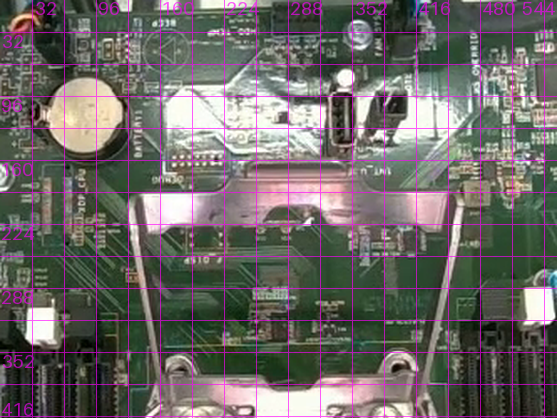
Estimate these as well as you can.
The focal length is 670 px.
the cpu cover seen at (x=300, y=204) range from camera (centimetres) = 17
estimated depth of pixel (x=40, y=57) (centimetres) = 18
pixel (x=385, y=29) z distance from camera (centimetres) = 18
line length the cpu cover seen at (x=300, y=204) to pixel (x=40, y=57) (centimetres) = 8
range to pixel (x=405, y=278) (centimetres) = 17
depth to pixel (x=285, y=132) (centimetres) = 18
